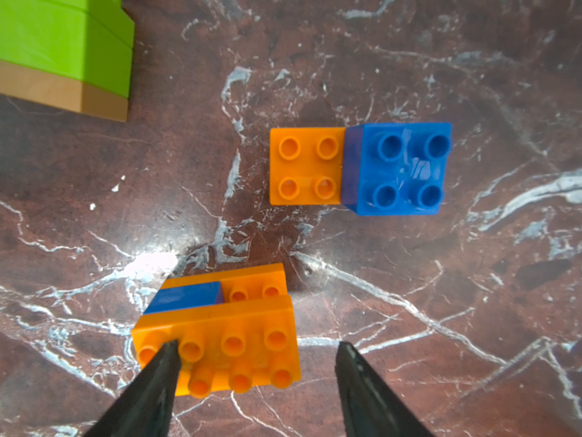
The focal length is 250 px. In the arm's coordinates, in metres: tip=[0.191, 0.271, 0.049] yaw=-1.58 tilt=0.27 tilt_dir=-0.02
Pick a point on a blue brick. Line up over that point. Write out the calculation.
Blue brick: at (394, 161)
Going straight down, the gripper lands at: (257, 354)
Offset right in the picture ~ 0.050 m
Offset up in the picture ~ 0.069 m
Picture right, in the arm's axes = (cos(yaw), sin(yaw)) = (cos(-1.58), sin(-1.58)) = (-0.009, -1.000)
Picture up, in the arm's axes = (-sin(yaw), cos(yaw)) = (1.000, -0.009)
Move = offset right * picture right + offset up * picture up = 0.050 * (-0.009, -1.000) + 0.069 * (1.000, -0.009) = (0.069, -0.051) m
Goal = tip + move = (0.191, 0.271) + (0.069, -0.051) = (0.260, 0.220) m
Distance to move = sqrt(0.069**2 + (-0.051)**2) = 0.086 m
Lined up already (within 0.02 m)? 0.086 >= 0.02, so no
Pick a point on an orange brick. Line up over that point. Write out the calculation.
Orange brick: at (304, 149)
Going straight down, the gripper lands at: (257, 354)
Offset right in the picture ~ 0.020 m
Offset up in the picture ~ 0.074 m
Picture right, in the arm's axes = (cos(yaw), sin(yaw)) = (cos(-1.58), sin(-1.58)) = (-0.009, -1.000)
Picture up, in the arm's axes = (-sin(yaw), cos(yaw)) = (1.000, -0.009)
Move = offset right * picture right + offset up * picture up = 0.020 * (-0.009, -1.000) + 0.074 * (1.000, -0.009) = (0.074, -0.021) m
Goal = tip + move = (0.191, 0.271) + (0.074, -0.021) = (0.265, 0.250) m
Distance to move = sqrt(0.074**2 + (-0.021)**2) = 0.077 m
Lined up already (within 0.02 m)? 0.077 >= 0.02, so no
